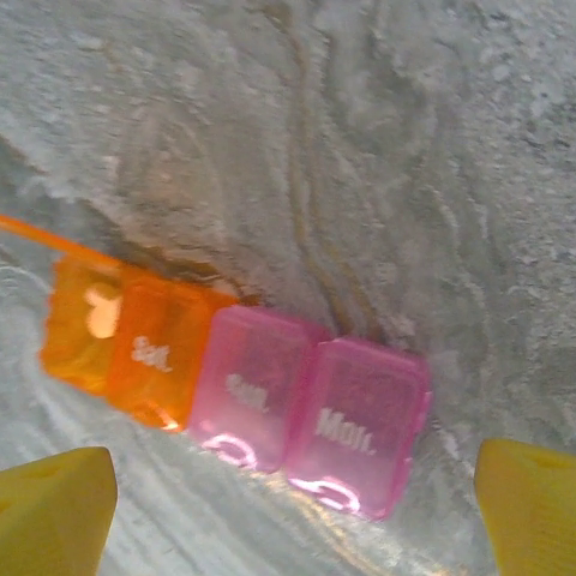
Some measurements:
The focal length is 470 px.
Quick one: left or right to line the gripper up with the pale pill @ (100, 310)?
left
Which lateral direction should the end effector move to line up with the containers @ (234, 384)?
left
